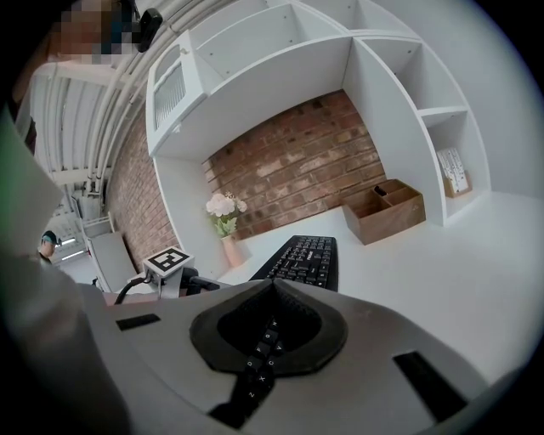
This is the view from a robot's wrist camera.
Question: In this photo, does the point at 241,124 lie less than 1 m from the point the shot was taken from? Format: JSON
Answer: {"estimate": true}

Question: Distance from the point at 327,171 to the point at 325,199? Use m. Round it. Format: JSON
Answer: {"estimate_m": 0.12}

Question: camera distance: the point at 207,104 less than the point at 162,187? Format: JSON
Answer: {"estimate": true}

Question: What's the 3D distance the point at 162,187 to the point at 304,151? Use m. Round it. Format: JSON
Answer: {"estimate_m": 0.56}

